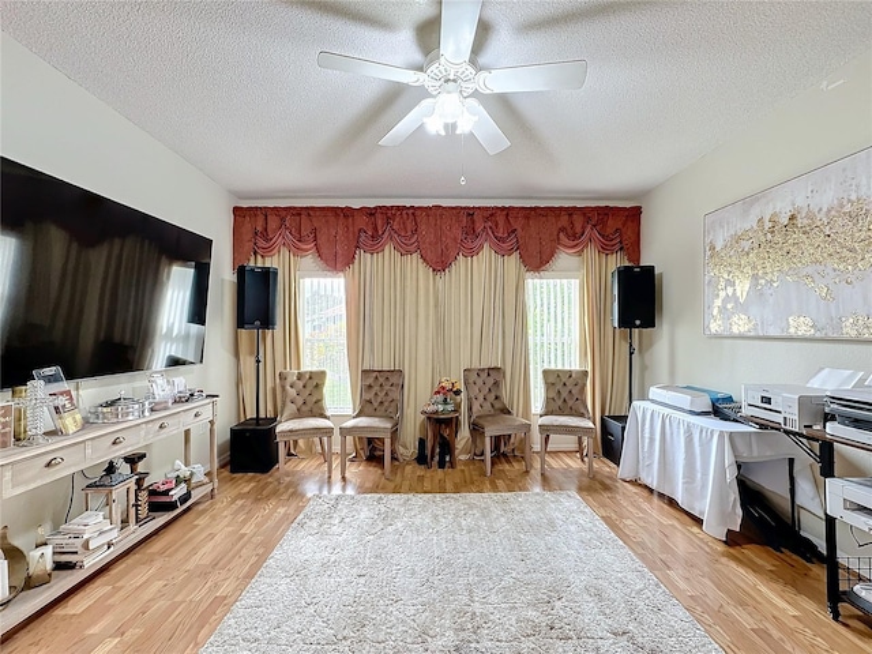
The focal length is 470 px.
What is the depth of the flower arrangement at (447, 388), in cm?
473.8
